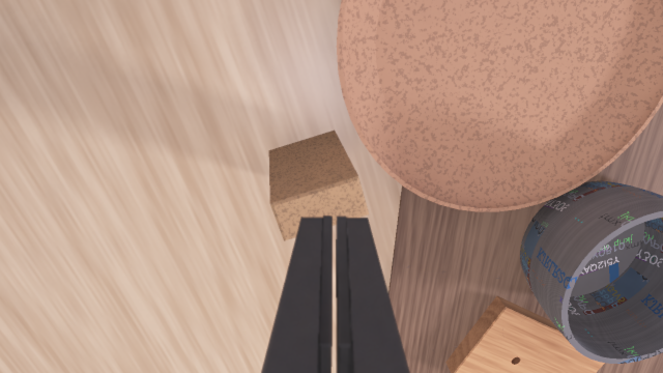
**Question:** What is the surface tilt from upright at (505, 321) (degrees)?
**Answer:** 90°

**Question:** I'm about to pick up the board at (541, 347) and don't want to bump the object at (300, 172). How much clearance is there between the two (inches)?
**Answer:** 4.1 inches

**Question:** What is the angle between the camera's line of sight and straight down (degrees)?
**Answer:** 23°

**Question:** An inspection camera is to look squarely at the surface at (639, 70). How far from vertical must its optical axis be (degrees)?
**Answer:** 24°

